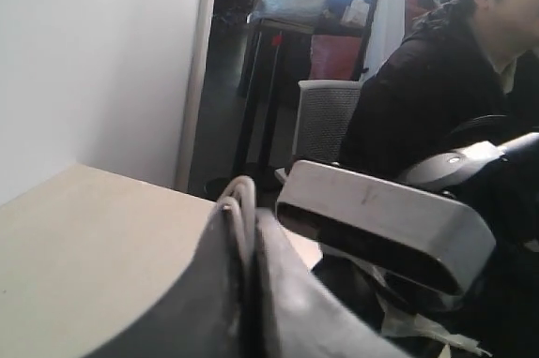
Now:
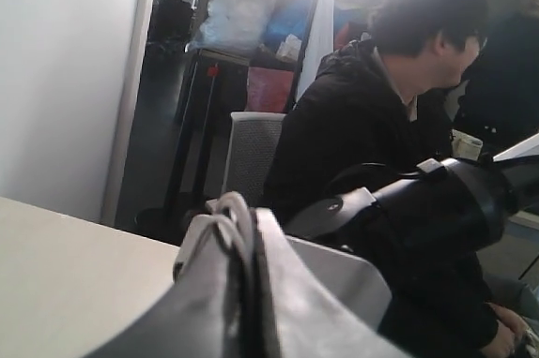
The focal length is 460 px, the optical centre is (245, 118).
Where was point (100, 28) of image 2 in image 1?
[168, 0]
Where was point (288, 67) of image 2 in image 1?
[354, 33]
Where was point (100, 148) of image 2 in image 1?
[172, 119]
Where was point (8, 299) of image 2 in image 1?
[99, 259]
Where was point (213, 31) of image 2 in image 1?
out of view
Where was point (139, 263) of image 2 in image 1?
hidden
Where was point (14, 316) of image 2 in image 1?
[105, 274]
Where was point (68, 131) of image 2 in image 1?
[142, 103]
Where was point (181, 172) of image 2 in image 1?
[248, 143]
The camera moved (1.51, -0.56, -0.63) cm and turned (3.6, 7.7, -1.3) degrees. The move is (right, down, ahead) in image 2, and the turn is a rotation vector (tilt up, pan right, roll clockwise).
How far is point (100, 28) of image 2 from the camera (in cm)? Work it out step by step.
In image 1: (168, 0)
Lens distortion: small
Corrected for the turn = (168, 0) rotated by (-3.6, -7.7, 1.3) degrees = (107, 25)
Disparity in x = 107 - 100 = 7 px, too small to triangulate
Depth by eye ≈ 109.9 cm
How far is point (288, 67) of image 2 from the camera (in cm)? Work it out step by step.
In image 1: (354, 33)
Lens distortion: small
Corrected for the turn = (354, 33) rotated by (-3.6, -7.7, 1.3) degrees = (291, 66)
Disparity in x = 291 - 288 = 3 px, too small to triangulate
Depth by eye ≈ 347.9 cm
